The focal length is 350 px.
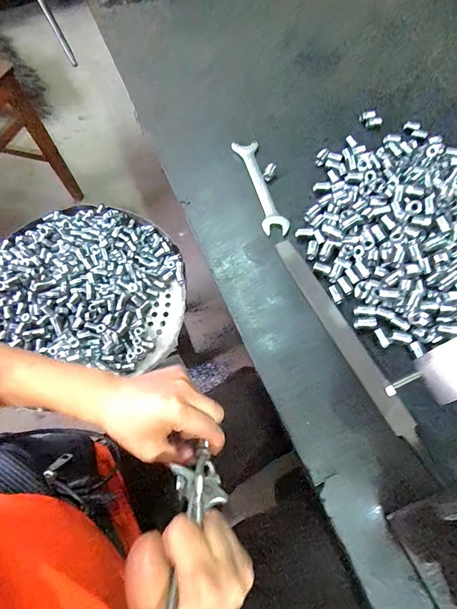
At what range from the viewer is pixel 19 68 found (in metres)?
1.363

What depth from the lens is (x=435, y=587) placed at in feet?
0.963

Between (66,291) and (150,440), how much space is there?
1.369 ft

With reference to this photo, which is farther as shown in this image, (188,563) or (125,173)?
(125,173)

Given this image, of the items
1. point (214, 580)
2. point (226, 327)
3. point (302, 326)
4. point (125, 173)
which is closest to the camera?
point (214, 580)

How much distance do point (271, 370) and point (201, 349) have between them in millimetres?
639

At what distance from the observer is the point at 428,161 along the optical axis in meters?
0.493

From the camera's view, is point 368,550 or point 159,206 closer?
point 368,550

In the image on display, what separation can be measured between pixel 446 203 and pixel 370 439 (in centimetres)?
27.3

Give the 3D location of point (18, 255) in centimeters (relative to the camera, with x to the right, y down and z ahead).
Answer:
(-38.2, -8.9, 64.2)

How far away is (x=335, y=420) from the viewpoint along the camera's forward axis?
361 mm

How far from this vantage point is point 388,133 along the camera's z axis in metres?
0.530

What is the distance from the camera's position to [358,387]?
375 millimetres

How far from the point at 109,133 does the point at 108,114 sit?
88mm

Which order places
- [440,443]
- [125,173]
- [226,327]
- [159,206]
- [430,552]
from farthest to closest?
[125,173], [159,206], [226,327], [440,443], [430,552]

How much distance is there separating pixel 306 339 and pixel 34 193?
1379mm

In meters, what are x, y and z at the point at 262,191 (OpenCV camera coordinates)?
(0.047, -0.155, 0.485)

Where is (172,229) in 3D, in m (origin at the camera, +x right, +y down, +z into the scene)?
(-0.188, -0.252, 1.182)

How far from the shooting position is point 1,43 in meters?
1.546

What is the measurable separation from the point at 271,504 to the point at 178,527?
0.235m

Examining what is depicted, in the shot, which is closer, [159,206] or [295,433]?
[295,433]

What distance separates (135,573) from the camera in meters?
0.228

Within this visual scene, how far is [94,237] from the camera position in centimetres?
65.3
